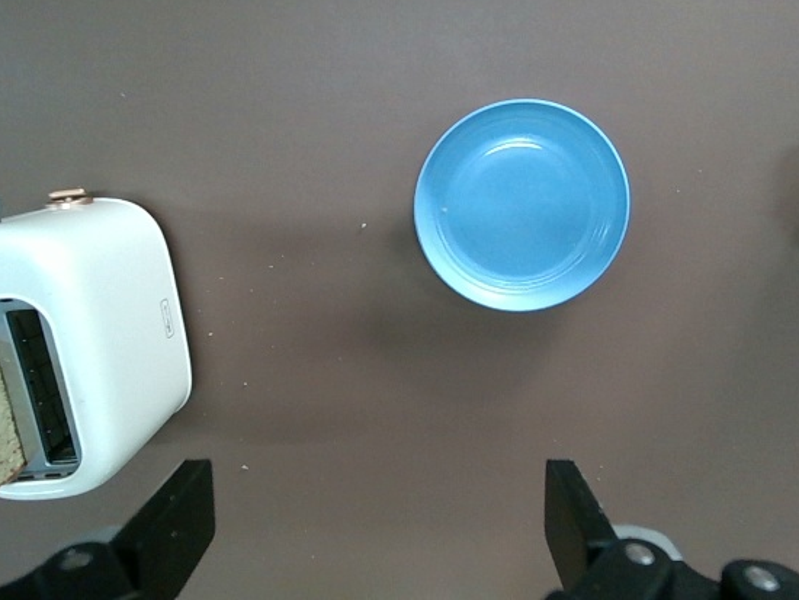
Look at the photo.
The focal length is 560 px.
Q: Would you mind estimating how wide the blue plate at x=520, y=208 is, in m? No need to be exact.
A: 0.20 m
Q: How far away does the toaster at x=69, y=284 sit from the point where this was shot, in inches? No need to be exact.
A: 16 in
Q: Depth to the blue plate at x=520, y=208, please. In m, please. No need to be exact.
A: 0.54 m
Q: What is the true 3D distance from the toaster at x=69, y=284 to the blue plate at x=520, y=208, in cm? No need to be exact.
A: 38 cm
